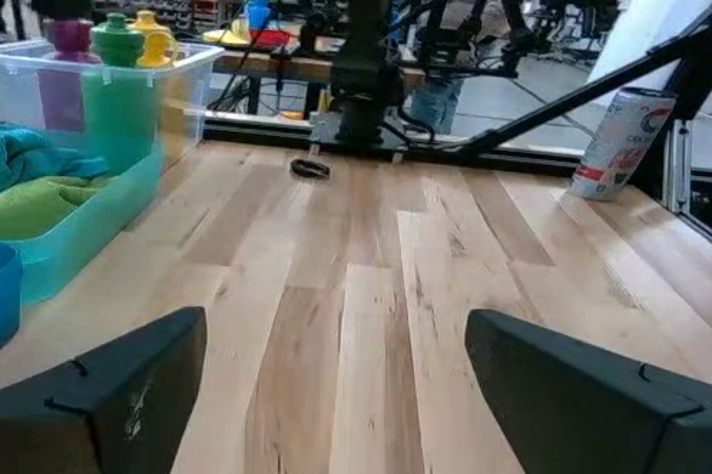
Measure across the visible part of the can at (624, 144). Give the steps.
Actual size ≈ 7.8 cm
Opposite edges: (596, 129), (643, 155)
Size in pixels = √((643 − 596)² + (155 − 129)²) = 54 px
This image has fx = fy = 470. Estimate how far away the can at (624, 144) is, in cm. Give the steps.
Distance = focal length × actual size ÷ size in pixels = 470 × 7.8 ÷ 54 = 67.9 cm
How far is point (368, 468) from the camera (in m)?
0.277
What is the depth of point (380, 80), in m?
0.677
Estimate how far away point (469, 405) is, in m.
0.324
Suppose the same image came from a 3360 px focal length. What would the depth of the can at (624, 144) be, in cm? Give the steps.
Distance = focal length × actual size ÷ size in pixels = 3360 × 7.8 ÷ 54 = 485.3 cm
